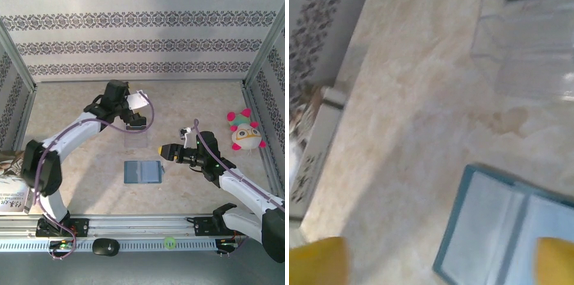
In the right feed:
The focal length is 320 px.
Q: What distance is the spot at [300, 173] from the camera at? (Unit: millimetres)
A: 593 millimetres
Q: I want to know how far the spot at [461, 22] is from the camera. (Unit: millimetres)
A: 388 millimetres
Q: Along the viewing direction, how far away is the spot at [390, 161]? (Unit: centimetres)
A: 42.5 centimetres
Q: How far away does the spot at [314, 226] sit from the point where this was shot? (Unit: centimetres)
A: 56.5 centimetres
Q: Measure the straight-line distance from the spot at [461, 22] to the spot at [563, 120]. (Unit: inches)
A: 8.1 inches
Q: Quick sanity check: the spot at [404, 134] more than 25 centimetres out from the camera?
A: Yes
